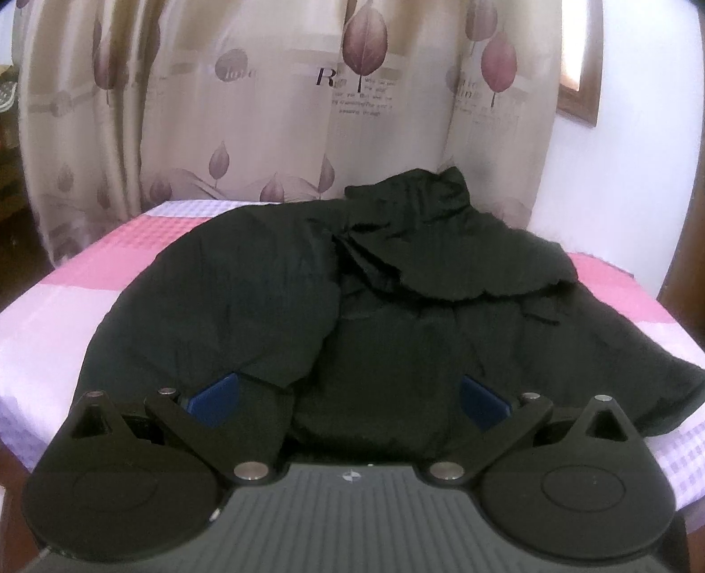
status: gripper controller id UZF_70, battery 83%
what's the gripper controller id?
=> the gripper controller id is UZF_70.
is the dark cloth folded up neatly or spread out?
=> it's spread out loosely, with part of it bunched over itself.
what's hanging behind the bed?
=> a curtain with a leaf print
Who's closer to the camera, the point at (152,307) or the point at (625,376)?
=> point at (152,307)
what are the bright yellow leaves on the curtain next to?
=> the leaves on the curtain aren't yellow, they're a dull purplish red, and some have printed lettering near them.
